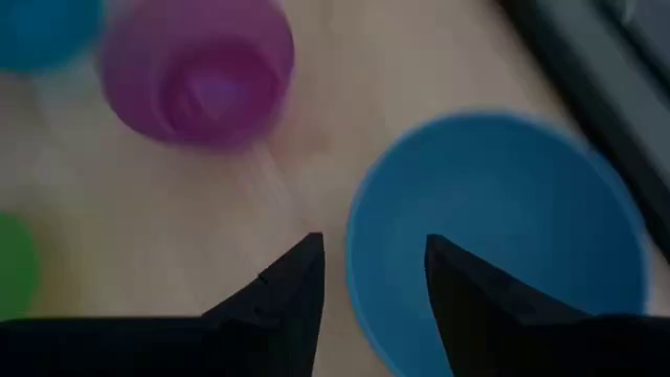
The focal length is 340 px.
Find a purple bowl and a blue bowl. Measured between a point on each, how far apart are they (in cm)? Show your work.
Purple bowl: pixel (199, 53), depth: about 24.3 cm
Blue bowl: pixel (483, 181), depth: about 22.6 cm
Gap in the image plane: about 21.7 cm
Depth gap = 24.3 - 22.6 = 1.7 cm
Distance = sqrt(gap in the image plane^2 + depth gap^2) = sqrt(21.7^2 + 1.7^2) = 21.8 cm
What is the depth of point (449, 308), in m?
0.08
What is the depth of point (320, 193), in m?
0.24
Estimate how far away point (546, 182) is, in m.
0.20
